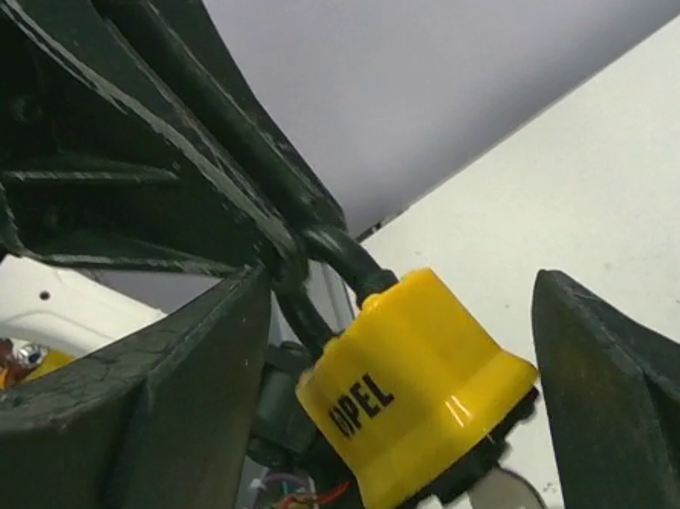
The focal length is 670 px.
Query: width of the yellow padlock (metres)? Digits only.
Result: 0.044
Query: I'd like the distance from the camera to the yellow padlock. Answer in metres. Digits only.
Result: 0.144
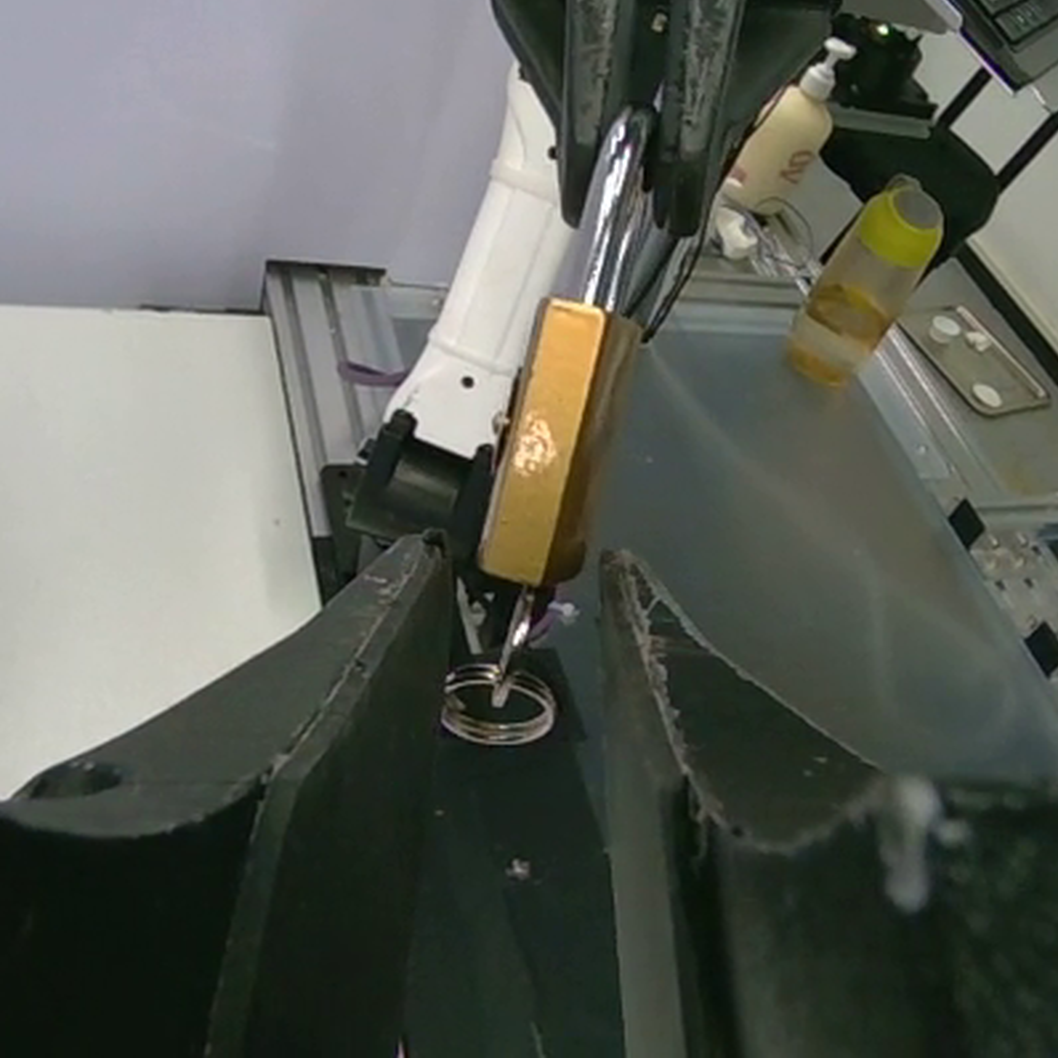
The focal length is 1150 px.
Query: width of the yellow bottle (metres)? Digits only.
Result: 0.075
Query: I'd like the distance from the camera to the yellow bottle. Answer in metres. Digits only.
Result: 0.952
